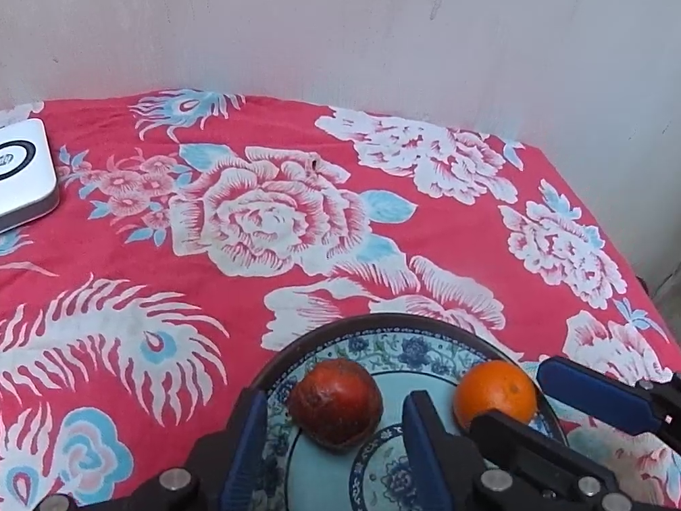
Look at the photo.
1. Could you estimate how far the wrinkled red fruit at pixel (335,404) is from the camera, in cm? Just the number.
13.3
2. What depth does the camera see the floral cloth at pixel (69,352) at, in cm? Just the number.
14.4
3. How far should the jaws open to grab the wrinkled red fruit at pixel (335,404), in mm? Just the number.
31
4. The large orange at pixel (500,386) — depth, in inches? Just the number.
5.9
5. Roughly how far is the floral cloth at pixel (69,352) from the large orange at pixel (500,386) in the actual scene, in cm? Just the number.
17.4
